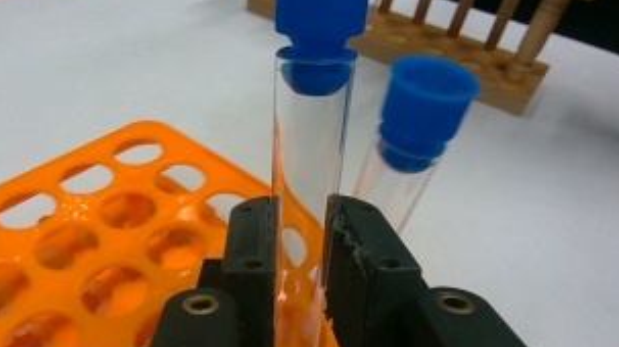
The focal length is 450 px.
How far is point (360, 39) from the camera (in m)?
0.341
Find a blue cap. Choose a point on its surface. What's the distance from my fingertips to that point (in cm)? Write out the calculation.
Where the fingertips would meet: at (297, 250), depth ~ 11.4 cm
Blue cap: at (432, 92), depth ~ 8.3 cm
Ahead = object depth - fingertip depth = 8.3 - 11.4 = -3.1 cm
Right of the fingertips ~ 2.3 cm
Down from the fingertips ~ -3.1 cm
Total distance = sqrt(ahead**2 + right**2 + down**2) = sqrt((-3.1)**2 + 2.3**2 + (-3.1)**2) = 5.0 cm
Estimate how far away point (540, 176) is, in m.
0.262
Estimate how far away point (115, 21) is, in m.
0.353
